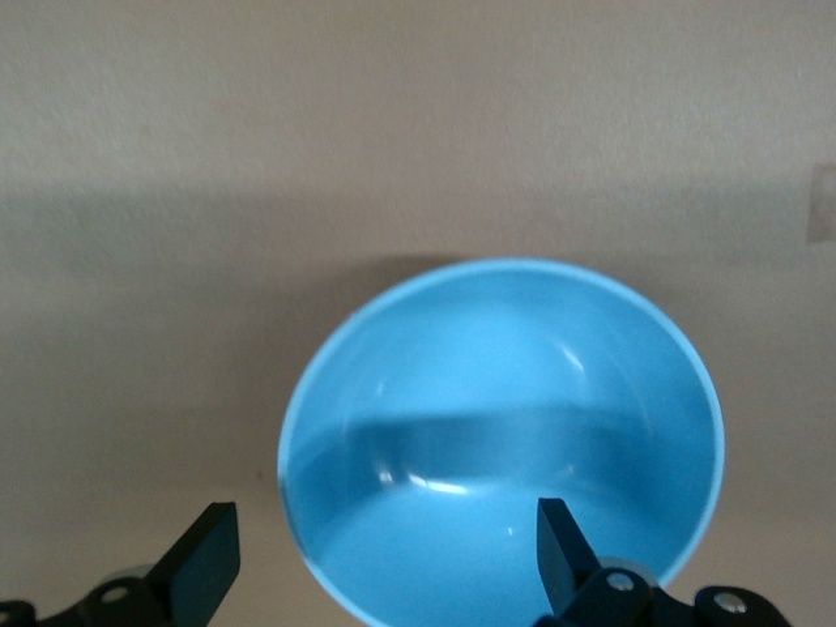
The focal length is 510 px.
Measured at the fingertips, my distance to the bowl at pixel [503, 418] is two inches.
